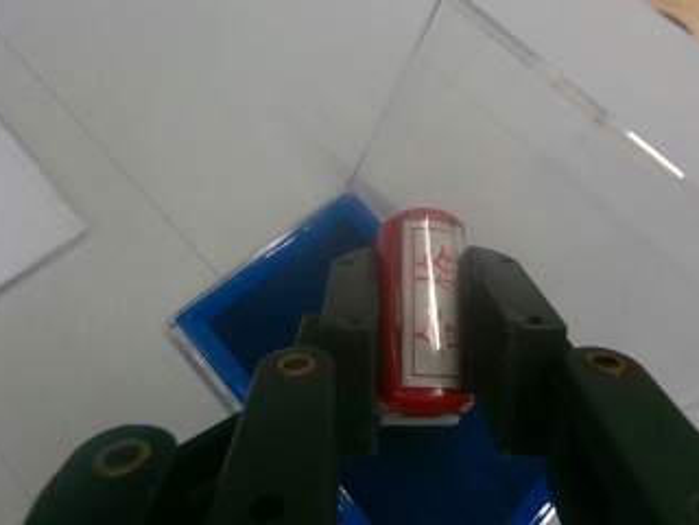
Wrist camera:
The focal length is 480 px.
Prompt: Give the depth of the red stamp at [420, 313] relative to the camera.
Response: 89 millimeters.

Prompt: Give the depth of the spot at [376, 145] relative to the camera.
Response: 224 millimeters.

Prompt: Not the pixel distance, the real one: how far is the red stamp at [420, 313] from the spot at [140, 106]?
Response: 193 millimeters.

